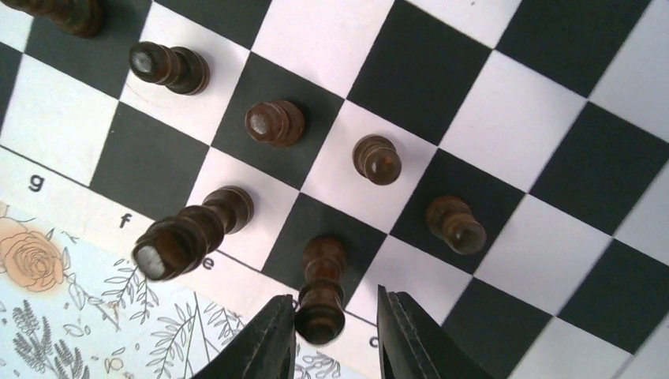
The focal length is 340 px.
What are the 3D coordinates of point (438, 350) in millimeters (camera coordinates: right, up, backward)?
(19, -29, -61)

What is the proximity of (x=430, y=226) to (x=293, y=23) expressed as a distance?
0.09m

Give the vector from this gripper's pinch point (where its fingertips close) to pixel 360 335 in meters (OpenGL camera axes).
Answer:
(0.008, -0.025, -0.043)

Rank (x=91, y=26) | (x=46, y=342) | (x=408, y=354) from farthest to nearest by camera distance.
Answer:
(x=46, y=342), (x=91, y=26), (x=408, y=354)

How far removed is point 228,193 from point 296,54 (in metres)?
0.05

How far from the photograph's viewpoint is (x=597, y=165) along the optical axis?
0.12 meters

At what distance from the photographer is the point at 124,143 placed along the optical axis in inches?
4.98

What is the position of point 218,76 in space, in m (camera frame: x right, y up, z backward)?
(-0.042, 0.041, -0.120)

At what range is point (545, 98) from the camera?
0.12m

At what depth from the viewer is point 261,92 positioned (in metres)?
0.12

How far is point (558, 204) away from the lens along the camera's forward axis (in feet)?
0.41

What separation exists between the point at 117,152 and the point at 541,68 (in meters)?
0.16

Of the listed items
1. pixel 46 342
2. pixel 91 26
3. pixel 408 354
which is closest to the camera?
pixel 408 354

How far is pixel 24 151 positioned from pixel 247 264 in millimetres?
96

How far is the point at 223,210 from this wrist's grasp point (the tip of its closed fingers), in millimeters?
51

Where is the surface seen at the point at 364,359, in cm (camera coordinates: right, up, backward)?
(1.2, -7.0, -14.1)

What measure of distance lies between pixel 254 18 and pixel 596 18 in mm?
113

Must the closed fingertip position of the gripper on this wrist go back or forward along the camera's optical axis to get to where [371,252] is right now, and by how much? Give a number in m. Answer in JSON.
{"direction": "forward", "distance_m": 0.035}

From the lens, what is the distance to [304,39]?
0.12 meters

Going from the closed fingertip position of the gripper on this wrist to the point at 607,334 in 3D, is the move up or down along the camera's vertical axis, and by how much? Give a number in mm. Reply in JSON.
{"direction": "down", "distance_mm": 22}

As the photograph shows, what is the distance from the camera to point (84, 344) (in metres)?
0.15

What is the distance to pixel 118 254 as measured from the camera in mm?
136

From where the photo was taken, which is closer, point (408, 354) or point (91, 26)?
point (408, 354)

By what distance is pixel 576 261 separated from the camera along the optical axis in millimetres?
128

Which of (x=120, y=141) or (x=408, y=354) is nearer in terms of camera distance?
(x=408, y=354)

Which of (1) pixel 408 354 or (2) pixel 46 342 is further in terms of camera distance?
(2) pixel 46 342

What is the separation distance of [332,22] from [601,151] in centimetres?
10.5
